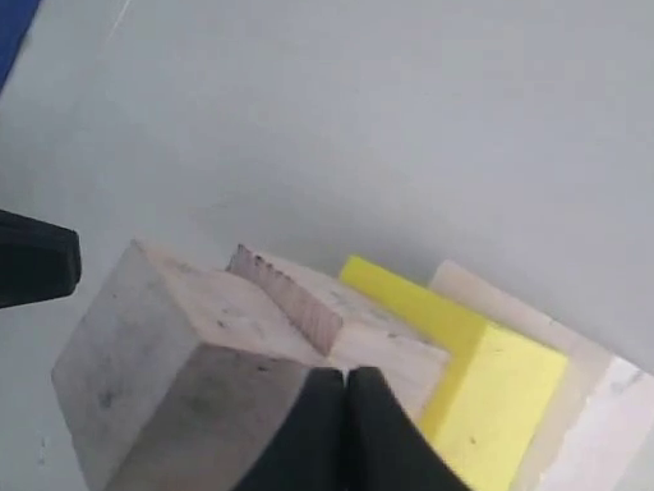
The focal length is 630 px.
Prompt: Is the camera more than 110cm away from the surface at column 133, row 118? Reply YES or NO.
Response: NO

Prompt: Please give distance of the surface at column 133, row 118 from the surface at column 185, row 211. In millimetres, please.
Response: About 172mm apart.

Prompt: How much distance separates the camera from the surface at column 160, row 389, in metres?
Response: It's 0.119m away.

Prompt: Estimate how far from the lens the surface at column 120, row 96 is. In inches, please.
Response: Roughly 27.2in from the viewpoint.

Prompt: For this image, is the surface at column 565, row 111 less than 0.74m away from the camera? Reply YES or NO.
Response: YES

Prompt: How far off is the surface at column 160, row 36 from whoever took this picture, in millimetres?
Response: 675mm from the camera.

